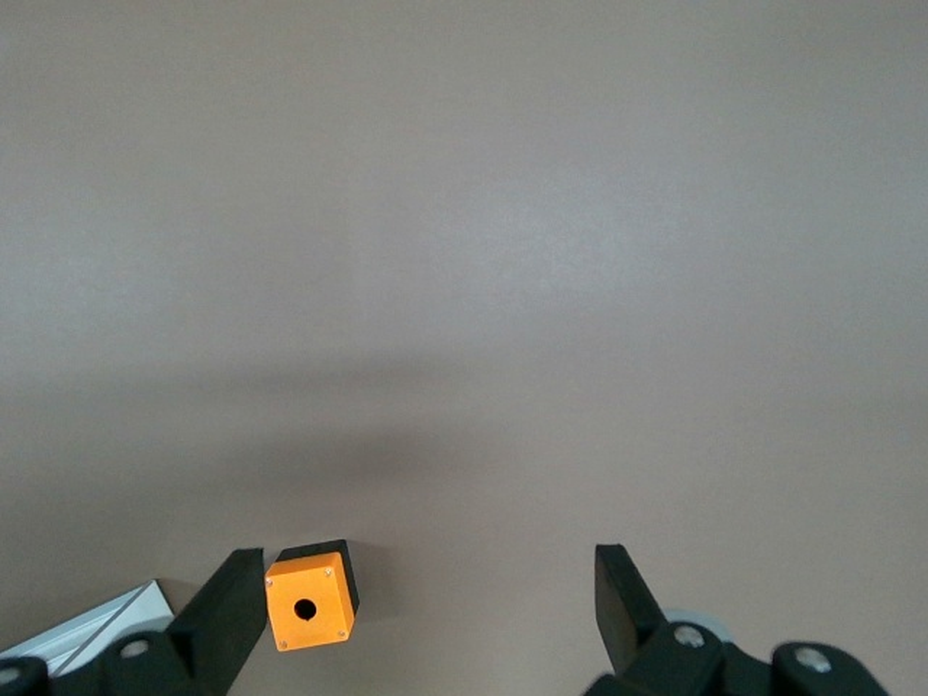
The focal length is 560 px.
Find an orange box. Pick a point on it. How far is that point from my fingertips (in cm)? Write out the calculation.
Where the fingertips would meet: pixel (430, 554), depth ≈ 16.4 cm
Orange box: pixel (311, 587), depth ≈ 54.3 cm
Forward = object depth - fingertip depth = 54.3 - 16.4 = 37.9 cm
Right of the fingertips ≈ -14.2 cm
Down from the fingertips ≈ 17.2 cm
Straight-line distance = √(forward² + right² + down²) = √(37.9² + (-14.2)² + 17.2²) = 44.0 cm
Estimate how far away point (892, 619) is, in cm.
61.8
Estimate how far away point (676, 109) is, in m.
0.560
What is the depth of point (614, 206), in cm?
57.0
